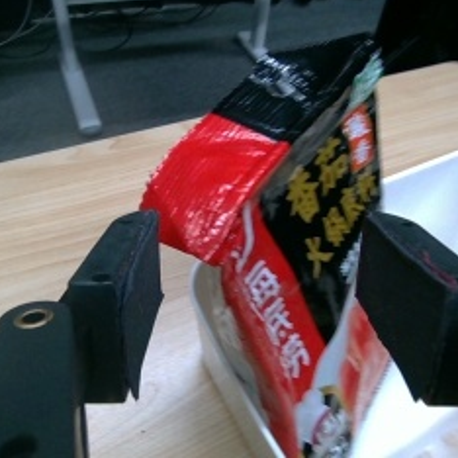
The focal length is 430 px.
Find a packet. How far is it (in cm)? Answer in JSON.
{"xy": [278, 224], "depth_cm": 17.3}
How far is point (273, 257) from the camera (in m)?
0.169
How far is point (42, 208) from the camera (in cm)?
34.4
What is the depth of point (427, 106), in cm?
48.3
